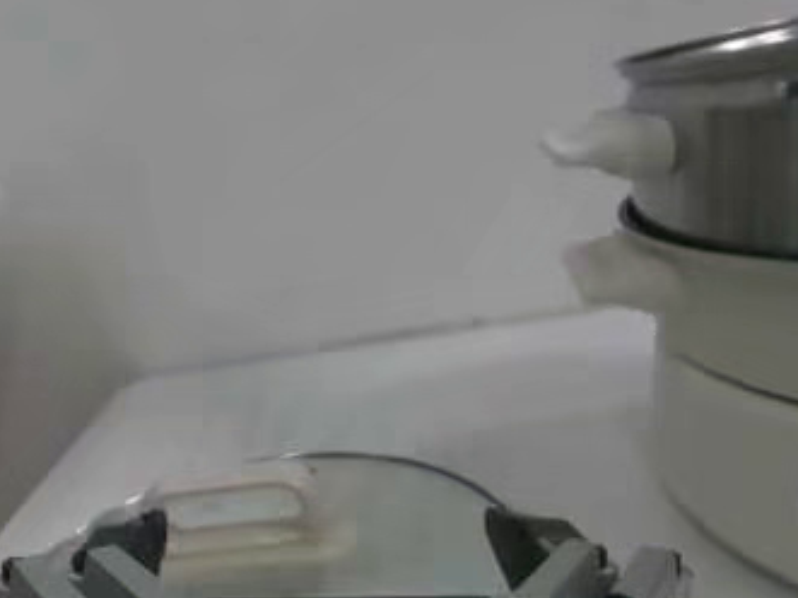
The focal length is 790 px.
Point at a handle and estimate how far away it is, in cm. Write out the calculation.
Location: (620, 143)
Opposite edges: (560, 130), (675, 154)
Apparent size = sqrt((675 - 560)^2 + (154 - 130)^2) = 117 px
True size: about 5.1 cm
Distance = focal length * true size / apparent size = 790 * 5.1 / 117 = 34.4 cm
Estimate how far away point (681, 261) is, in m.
0.321
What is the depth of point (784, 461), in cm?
30.4
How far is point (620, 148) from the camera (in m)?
0.324
